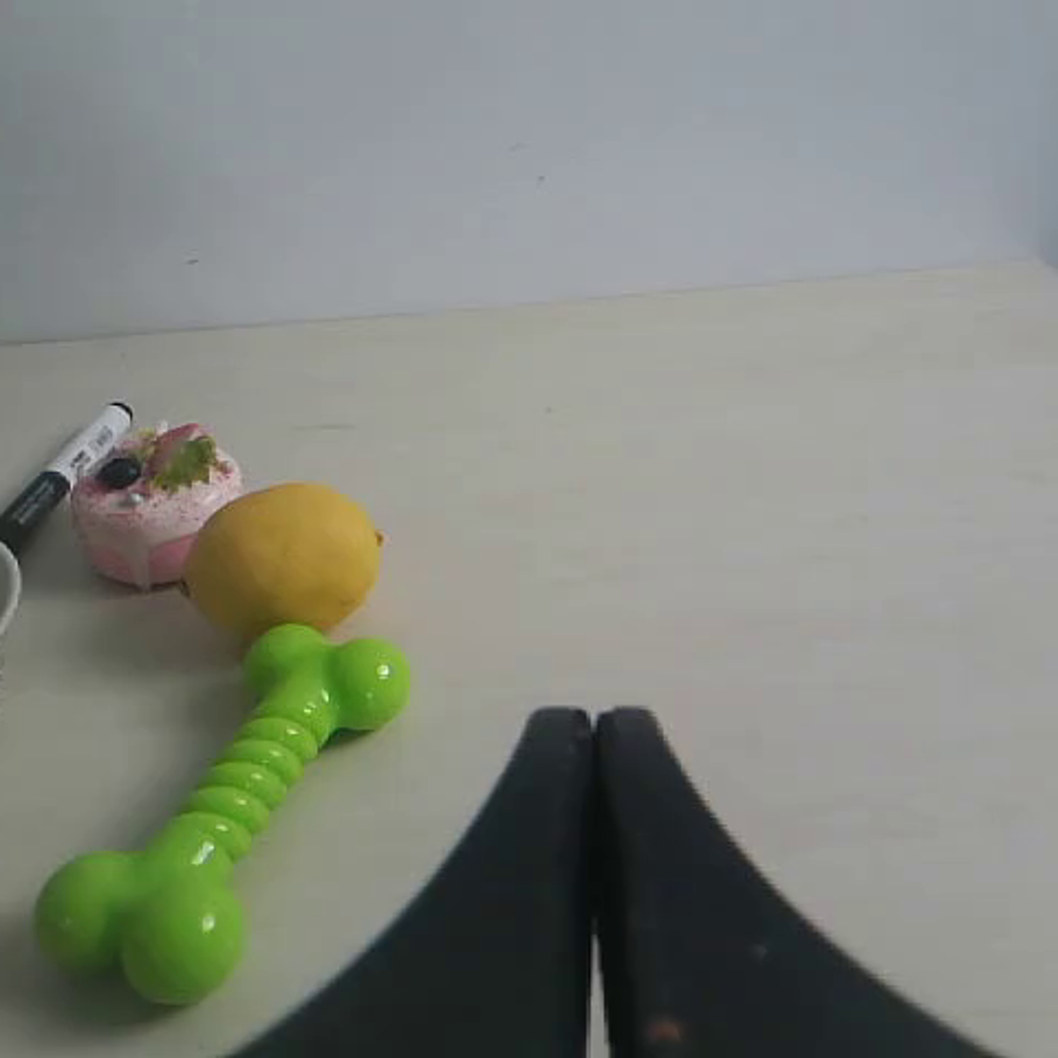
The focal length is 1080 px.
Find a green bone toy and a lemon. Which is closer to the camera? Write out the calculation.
Green bone toy: at (153, 913), depth ≈ 28.3 cm
Lemon: at (289, 552), depth ≈ 38.2 cm
Depths: 28.3 < 38.2
Answer: green bone toy
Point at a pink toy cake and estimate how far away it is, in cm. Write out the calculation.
Pixel: (142, 508)
Edge pixels: (94, 565), (215, 444)
Size in the image = sqrt((215 - 94)^2 + (565 - 444)^2) = 171 px
Actual size ≈ 6.9 cm
Distance = focal length * actual size / size in the image = 1080 * 6.9 / 171 = 43.6 cm
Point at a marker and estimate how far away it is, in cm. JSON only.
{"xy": [20, 519], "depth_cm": 47.0}
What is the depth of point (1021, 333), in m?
0.634
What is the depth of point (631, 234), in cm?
67.1
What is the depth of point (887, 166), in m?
0.672
